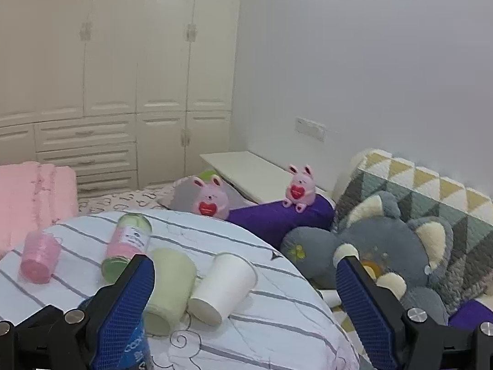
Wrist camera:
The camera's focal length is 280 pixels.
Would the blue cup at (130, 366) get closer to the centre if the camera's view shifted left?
Yes
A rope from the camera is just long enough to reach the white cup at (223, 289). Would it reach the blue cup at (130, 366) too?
Yes
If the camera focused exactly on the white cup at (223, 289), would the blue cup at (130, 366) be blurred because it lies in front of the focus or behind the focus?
In front of the focus
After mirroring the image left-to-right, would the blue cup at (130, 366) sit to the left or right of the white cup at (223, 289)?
Right
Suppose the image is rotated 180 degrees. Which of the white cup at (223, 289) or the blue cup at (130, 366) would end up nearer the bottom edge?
The white cup
